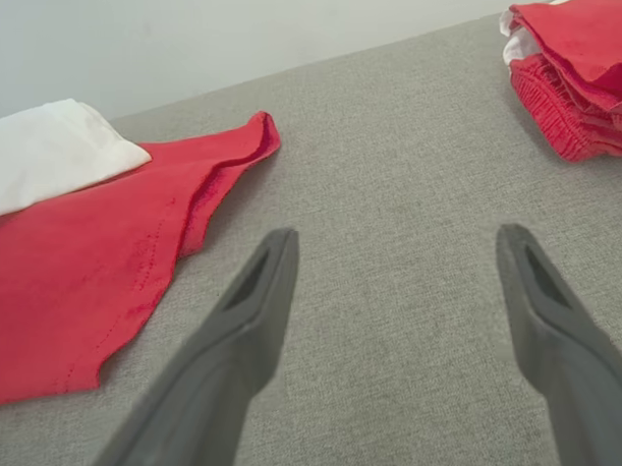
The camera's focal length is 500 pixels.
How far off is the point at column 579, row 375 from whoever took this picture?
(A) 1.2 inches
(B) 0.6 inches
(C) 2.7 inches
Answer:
C
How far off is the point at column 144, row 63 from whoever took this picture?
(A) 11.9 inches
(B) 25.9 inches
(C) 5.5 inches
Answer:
B
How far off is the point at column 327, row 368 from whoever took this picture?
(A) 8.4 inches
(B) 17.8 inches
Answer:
A
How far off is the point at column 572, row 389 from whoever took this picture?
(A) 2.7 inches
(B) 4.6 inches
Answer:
A
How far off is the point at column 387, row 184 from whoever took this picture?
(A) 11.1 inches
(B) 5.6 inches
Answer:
A
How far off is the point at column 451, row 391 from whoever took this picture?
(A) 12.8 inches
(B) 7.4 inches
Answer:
B
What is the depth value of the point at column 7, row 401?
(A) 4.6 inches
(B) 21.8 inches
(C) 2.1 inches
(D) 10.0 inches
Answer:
D
